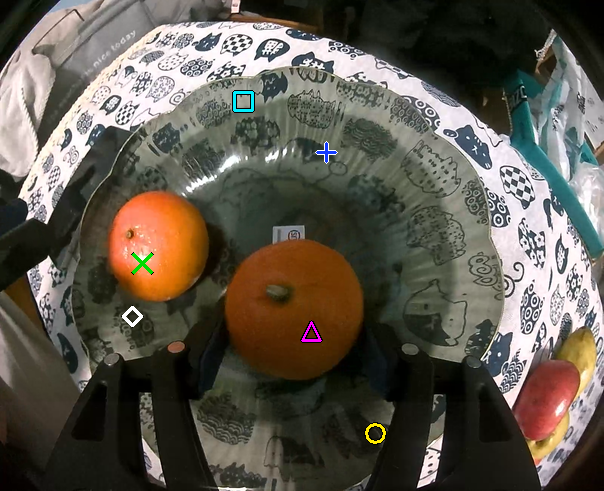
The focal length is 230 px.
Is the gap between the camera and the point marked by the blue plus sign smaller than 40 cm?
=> Yes
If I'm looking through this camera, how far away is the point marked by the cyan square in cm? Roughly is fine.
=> 17 cm
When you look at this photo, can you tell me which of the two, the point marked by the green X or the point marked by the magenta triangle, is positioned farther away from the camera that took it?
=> The point marked by the green X
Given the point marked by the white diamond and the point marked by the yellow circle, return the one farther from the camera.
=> The point marked by the white diamond
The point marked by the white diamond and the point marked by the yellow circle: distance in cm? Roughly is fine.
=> 19 cm
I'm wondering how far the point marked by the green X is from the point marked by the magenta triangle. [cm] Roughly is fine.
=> 9 cm
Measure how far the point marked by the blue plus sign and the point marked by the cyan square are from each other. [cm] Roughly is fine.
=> 8 cm
